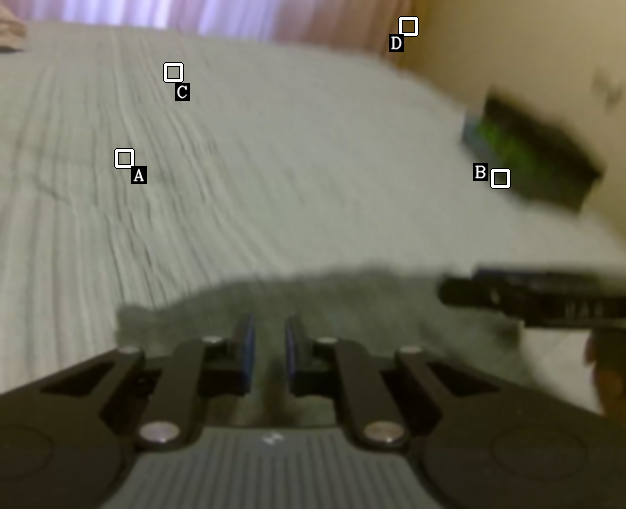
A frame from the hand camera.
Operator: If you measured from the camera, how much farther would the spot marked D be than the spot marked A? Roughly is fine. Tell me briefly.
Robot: by 148 cm
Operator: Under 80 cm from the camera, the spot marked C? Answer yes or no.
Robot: yes
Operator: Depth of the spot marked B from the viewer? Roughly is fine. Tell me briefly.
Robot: That's 72 cm.
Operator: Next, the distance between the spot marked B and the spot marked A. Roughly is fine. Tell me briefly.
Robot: Straight line: 70 cm.
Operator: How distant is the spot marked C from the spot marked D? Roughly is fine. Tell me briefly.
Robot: approx 172 cm
